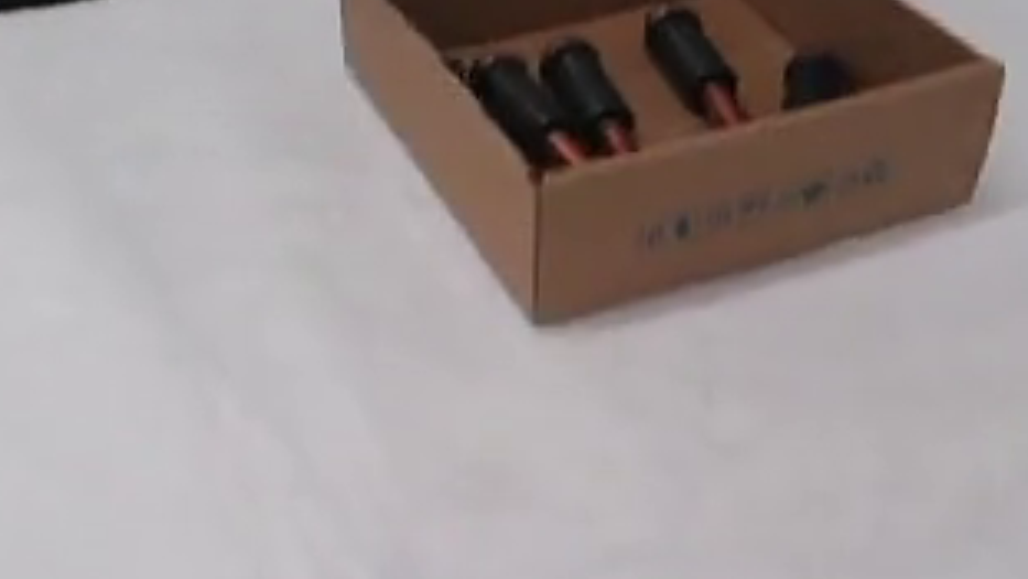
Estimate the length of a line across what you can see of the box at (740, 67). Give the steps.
Physical size ≈ 16.6 cm
Edge pixels: (397, 136), (942, 27)
Size in the image = √((942 − 397)² + (136 − 27)²) = 556 px
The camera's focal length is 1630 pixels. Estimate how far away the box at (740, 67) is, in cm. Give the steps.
Distance from the camera = focal length × physical size ÷ size in the image = 1630 × 16.6 ÷ 556 = 48.7 cm
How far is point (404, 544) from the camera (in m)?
0.38
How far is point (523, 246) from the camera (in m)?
0.43
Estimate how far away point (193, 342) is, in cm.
43.7
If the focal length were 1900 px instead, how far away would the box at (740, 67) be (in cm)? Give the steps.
Distance from the camera = focal length × physical size ÷ size in the image = 1900 × 16.6 ÷ 556 = 56.7 cm
